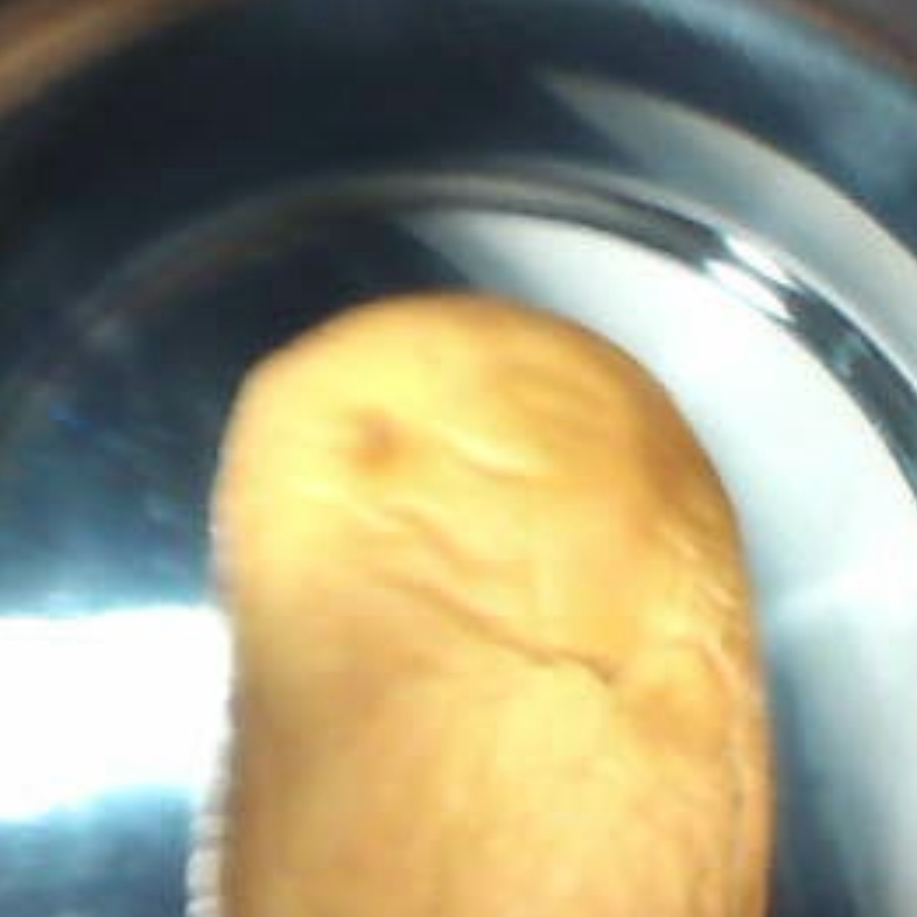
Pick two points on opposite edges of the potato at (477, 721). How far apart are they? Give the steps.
Physical size ≈ 4.5 cm
Opposite edges: (232, 721), (764, 721)
Size in the image = 764 - 232 = 532 px
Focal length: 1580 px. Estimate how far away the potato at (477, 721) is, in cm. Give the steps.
Depth = focal length × physical size / size in the image = 1580 × 4.5 / 532 = 13.4 cm
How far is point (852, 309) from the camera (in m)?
0.184
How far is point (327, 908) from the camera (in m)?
0.125
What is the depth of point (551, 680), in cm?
12.9
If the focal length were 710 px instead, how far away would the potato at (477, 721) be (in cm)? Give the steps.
Depth = focal length × physical size / size in the image = 710 × 4.5 / 532 = 6.0 cm
